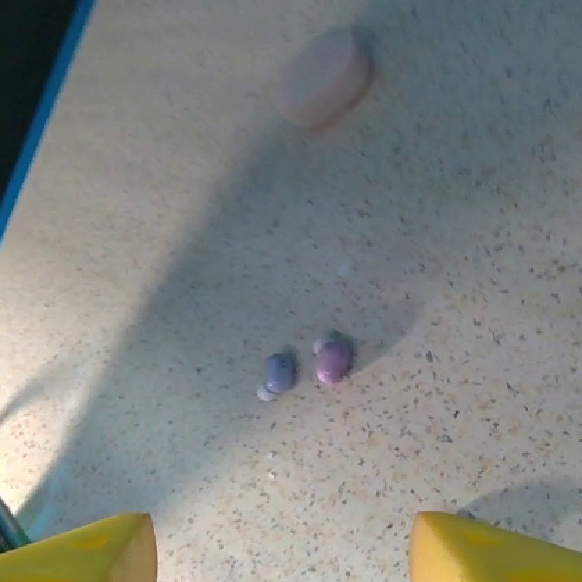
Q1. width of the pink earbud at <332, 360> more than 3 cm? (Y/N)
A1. N.

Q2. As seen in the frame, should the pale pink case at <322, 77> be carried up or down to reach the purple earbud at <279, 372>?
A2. Down.

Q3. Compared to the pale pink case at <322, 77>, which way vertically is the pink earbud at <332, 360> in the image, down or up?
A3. Down.

